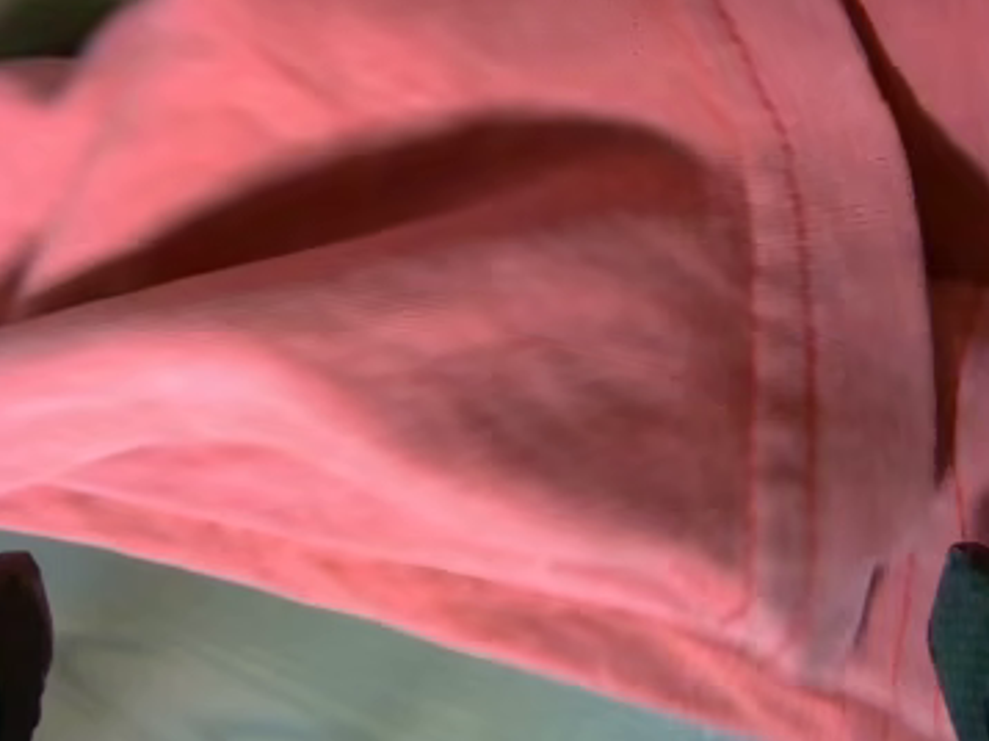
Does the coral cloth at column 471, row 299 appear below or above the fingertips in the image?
Above
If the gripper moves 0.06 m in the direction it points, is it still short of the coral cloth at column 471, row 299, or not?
Nope
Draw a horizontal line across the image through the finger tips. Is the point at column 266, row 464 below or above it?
Above
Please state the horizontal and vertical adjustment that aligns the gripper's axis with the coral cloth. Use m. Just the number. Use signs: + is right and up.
(-0.002, 0.022)
